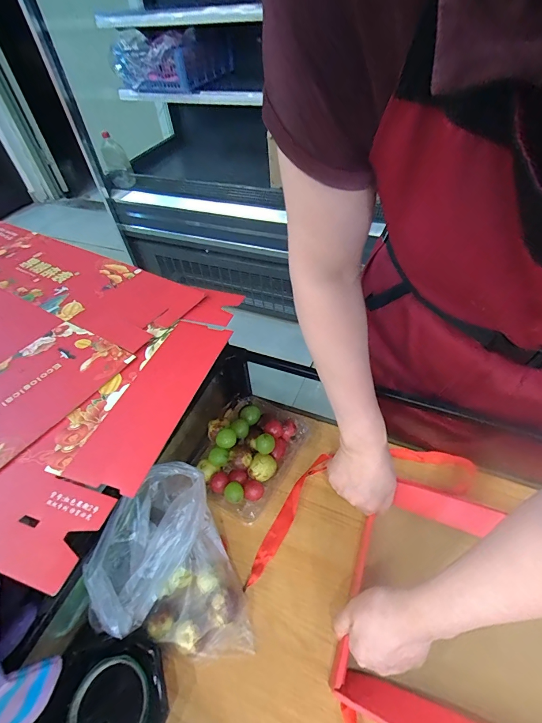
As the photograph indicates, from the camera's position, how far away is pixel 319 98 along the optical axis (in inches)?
8.95

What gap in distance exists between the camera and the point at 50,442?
0.359 meters

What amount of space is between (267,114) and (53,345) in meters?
0.383

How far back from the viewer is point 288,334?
6.056 feet

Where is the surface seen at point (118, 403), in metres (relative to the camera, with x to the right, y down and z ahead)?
(-0.170, 0.047, 0.393)

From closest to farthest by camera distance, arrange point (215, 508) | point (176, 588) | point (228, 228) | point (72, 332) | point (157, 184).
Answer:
1. point (176, 588)
2. point (72, 332)
3. point (215, 508)
4. point (228, 228)
5. point (157, 184)

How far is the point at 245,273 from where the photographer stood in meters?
1.764

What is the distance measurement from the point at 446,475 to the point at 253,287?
144.3cm

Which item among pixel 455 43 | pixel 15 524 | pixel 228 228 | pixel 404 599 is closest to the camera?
pixel 455 43

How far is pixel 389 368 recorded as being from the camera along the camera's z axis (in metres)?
0.531

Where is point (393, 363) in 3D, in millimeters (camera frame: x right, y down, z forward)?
(177, 2, 511)

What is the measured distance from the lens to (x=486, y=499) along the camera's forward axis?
513 mm

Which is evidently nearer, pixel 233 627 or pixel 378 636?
pixel 378 636

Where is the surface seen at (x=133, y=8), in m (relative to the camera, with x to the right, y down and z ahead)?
(-0.725, -1.861, 1.861)

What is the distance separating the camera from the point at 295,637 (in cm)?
42.5

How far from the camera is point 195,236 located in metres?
1.651

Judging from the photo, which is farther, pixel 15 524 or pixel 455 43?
pixel 15 524

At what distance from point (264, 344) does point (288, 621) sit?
1432 mm

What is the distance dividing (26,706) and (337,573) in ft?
1.131

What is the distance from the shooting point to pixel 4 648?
1.020 feet

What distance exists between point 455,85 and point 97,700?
61.1 cm

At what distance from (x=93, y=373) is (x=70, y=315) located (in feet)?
0.460
